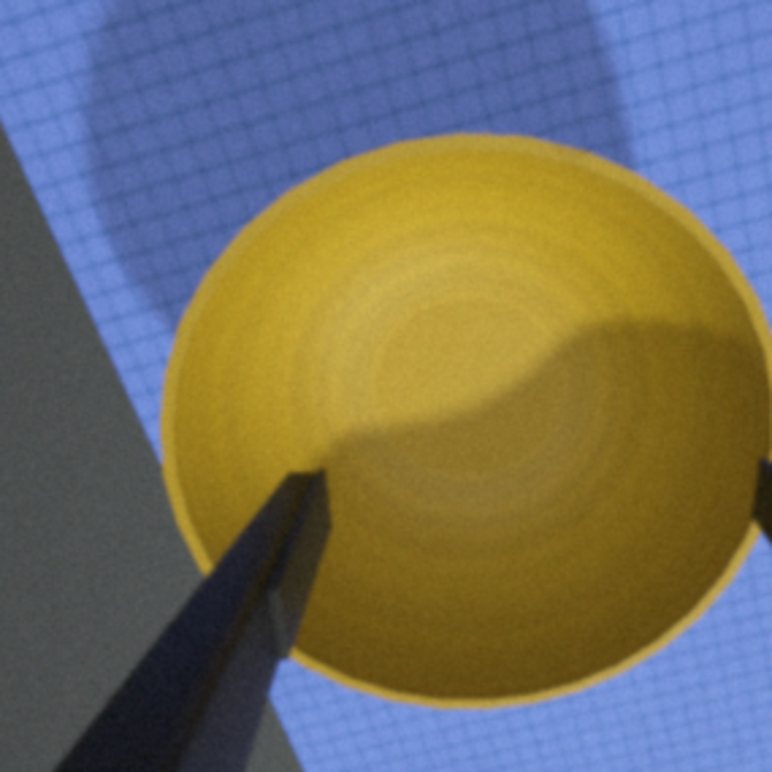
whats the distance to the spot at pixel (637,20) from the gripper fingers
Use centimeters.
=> 13.4 cm
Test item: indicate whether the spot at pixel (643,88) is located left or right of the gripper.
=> Right
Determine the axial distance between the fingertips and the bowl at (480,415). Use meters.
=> 0.089 m
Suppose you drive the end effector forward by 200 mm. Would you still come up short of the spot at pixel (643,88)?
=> No
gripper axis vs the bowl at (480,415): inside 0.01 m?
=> No
